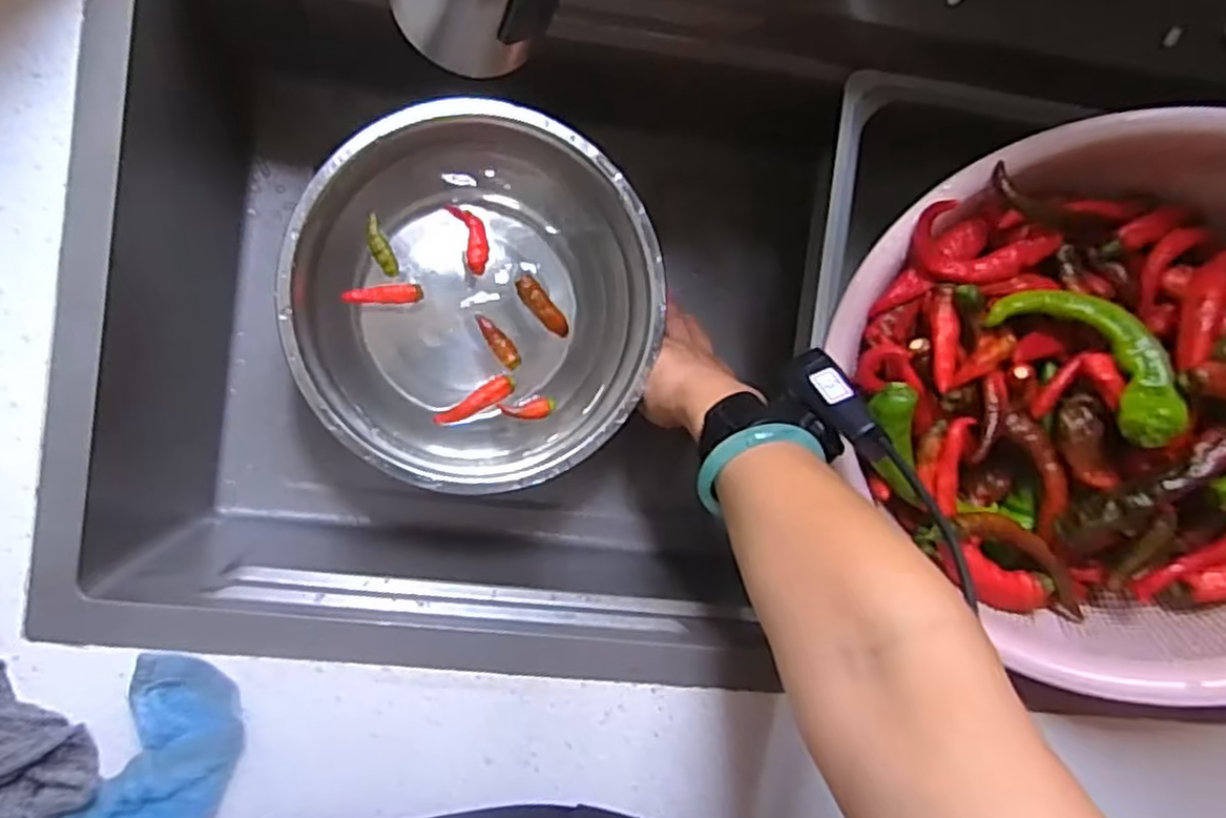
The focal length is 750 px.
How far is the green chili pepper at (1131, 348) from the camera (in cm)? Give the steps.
Endpoints: (1016, 292), (1188, 430)
Actual size ≈ 12.5 cm
Size in pixels = sqrt((1188 - 1016)^2 + (430 - 292)^2) = 221 px
Depth = focal length * actual size / size in pixels = 750 * 12.5 / 221 = 42.4 cm
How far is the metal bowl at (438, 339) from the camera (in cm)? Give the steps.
Endpoints: (470, 96), (470, 495)
Actual size ≈ 29.1 cm
Size in pixels = 495 - 96 = 399 px
Depth = focal length * actual size / size in pixels = 750 * 29.1 / 399 = 54.7 cm
